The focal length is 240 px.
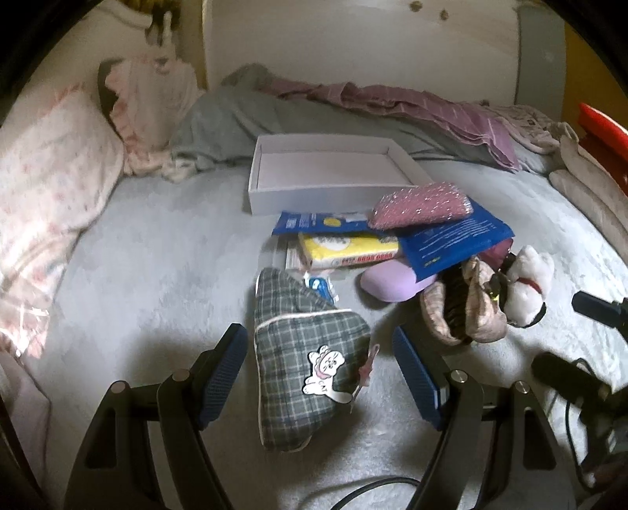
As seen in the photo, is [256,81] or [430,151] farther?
[256,81]

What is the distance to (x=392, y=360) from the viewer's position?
0.17 metres

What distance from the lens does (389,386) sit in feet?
0.50

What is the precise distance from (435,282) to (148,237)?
35.2 centimetres

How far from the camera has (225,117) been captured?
38.3 centimetres

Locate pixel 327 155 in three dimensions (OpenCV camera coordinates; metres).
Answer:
(0.016, -0.204, 0.425)

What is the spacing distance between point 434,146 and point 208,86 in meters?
1.16

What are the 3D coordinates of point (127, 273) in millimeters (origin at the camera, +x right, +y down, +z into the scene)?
(-237, 13, 228)

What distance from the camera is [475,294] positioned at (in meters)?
0.12

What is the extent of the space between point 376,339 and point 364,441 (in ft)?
0.27

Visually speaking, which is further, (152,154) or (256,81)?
(256,81)

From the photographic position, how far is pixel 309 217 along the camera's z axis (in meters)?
0.26

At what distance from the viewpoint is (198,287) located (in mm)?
219

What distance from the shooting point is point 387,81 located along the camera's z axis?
0.97m

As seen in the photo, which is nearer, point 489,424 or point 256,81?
point 489,424

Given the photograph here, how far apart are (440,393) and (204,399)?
3.06 inches

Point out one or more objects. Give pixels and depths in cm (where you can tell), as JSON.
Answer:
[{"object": "pink pillow", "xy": [43, 196]}, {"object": "plaid pouch", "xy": [304, 355], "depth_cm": 13.4}]

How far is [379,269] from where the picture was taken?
8.12 inches
